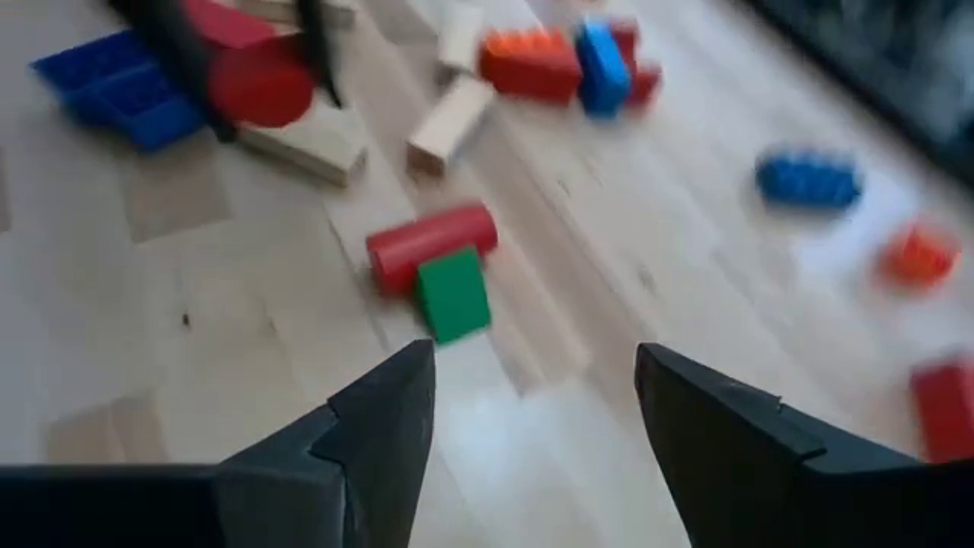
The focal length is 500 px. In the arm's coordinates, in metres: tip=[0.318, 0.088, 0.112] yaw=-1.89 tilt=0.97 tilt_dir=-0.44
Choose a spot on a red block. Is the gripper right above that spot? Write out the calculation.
Red block: at (428, 238)
Where the gripper would land: (475, 481)
Gap right in the image ≈ -0.029 m
Gap up in the image ≈ 0.102 m
Image right, in the arm's axes = (cos(yaw), sin(yaw)) = (cos(-1.89), sin(-1.89)) = (-0.314, -0.949)
Image up, in the arm's axes = (-sin(yaw), cos(yaw)) = (0.949, -0.314)
Move = gap right × image right + gap up × image up = -0.029 × (-0.314, -0.949) + 0.102 × (0.949, -0.314) = (0.106, -0.005) m
Goal = tip + move = (0.318, 0.088) + (0.106, -0.005) = (0.424, 0.083) m
Distance to move = √(0.106² + (-0.005)²) = 0.106 m
Lined up (within 0.02 m)? 0.106 ≥ 0.02, so no
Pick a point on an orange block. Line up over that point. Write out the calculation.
Orange block: at (528, 61)
Where the gripper would land: (475, 481)
Gap right in the image ≈ 0.023 m
Gap up in the image ≈ 0.252 m
Image right, in the arm's axes = (cos(yaw), sin(yaw)) = (cos(-1.89), sin(-1.89)) = (-0.314, -0.949)
Image up, in the arm's axes = (-sin(yaw), cos(yaw)) = (0.949, -0.314)
Move = gap right × image right + gap up × image up = 0.023 × (-0.314, -0.949) + 0.252 × (0.949, -0.314) = (0.232, -0.101) m
Goal = tip + move = (0.318, 0.088) + (0.232, -0.101) = (0.550, -0.013) m
Distance to move = √(0.232² + (-0.101)²) = 0.253 m
Already lined up (within 0.02 m)? 0.253 ≥ 0.02, so no
